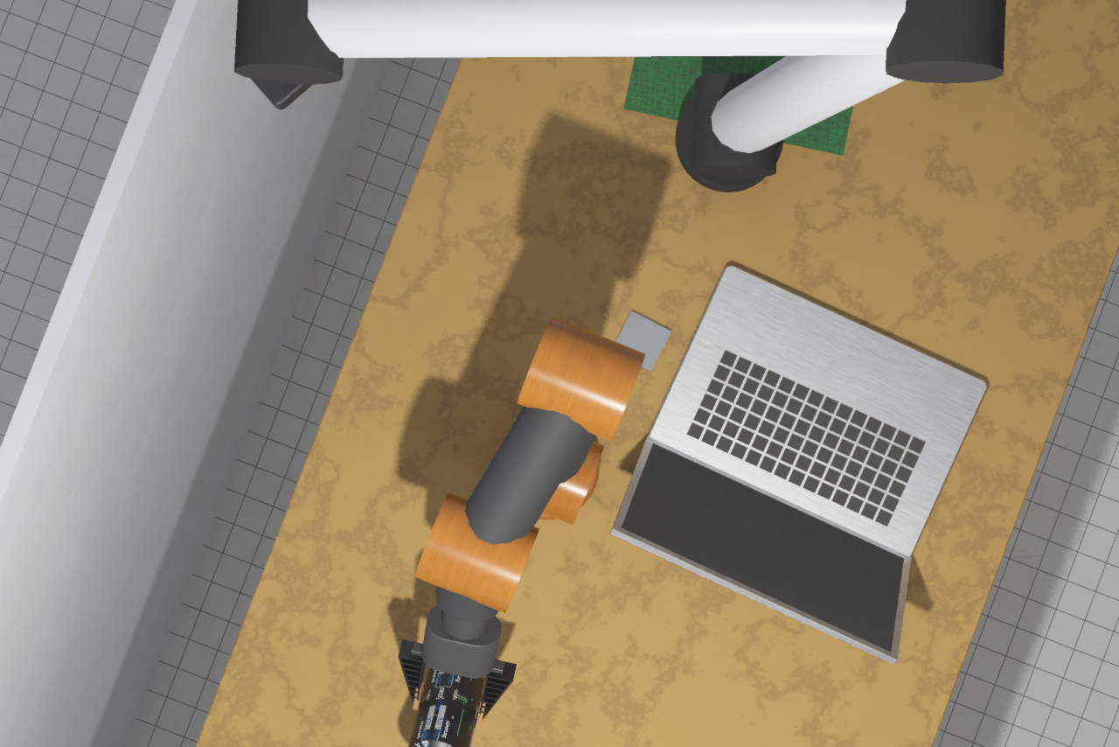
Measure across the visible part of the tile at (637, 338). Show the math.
True size: about 5.3 cm
Edge pixels: (621, 330), (660, 351)
Size in the image = sqrt((660 - 621)^2 + (351 - 330)^2) = 44 px
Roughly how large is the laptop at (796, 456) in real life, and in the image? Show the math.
True size: about 34.6 cm
Edge pixels: (665, 396), (929, 517)
Size in the image = sqrt((929 - 665)^2 + (517 - 396)^2) = 290 px
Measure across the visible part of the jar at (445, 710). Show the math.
True size: about 6.7 cm
Edge pixels: (419, 705), (477, 718)
Size in the image = sqrt((477 - 419)^2 + (718 - 705)^2) = 59 px
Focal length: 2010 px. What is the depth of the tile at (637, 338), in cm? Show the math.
Distance = focal length * true size / size in the image = 2010 * 5.3 / 44 = 242.1 cm
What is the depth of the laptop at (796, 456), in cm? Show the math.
Distance = focal length * true size / size in the image = 2010 * 34.6 / 290 = 239.8 cm
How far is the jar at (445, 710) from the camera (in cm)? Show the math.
Distance = focal length * true size / size in the image = 2010 * 6.7 / 59 = 228.3 cm
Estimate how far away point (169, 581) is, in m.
3.125
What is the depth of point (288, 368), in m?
3.336
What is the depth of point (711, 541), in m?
2.264
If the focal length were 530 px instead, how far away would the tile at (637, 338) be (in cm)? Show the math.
Distance = focal length * true size / size in the image = 530 * 5.3 / 44 = 63.8 cm
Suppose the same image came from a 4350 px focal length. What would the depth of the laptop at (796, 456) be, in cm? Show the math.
Distance = focal length * true size / size in the image = 4350 * 34.6 / 290 = 519.0 cm
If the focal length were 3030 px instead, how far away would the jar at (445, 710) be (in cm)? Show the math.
Distance = focal length * true size / size in the image = 3030 * 6.7 / 59 = 344.1 cm
